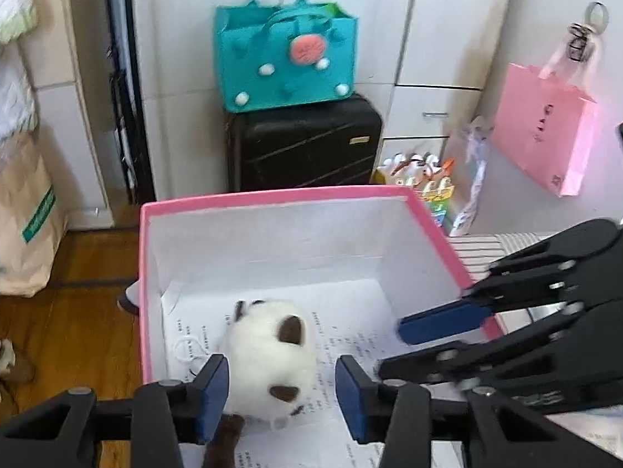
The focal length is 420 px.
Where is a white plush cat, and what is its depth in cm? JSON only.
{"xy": [271, 365], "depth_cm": 24.9}
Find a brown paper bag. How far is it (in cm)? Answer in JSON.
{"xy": [5, 226], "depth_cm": 80.5}
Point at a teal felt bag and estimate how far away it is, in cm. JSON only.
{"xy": [284, 60], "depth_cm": 76.8}
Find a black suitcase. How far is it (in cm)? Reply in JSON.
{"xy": [304, 143], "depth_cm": 88.1}
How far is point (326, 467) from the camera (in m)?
0.265
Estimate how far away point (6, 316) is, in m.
1.059
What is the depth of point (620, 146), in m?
0.679
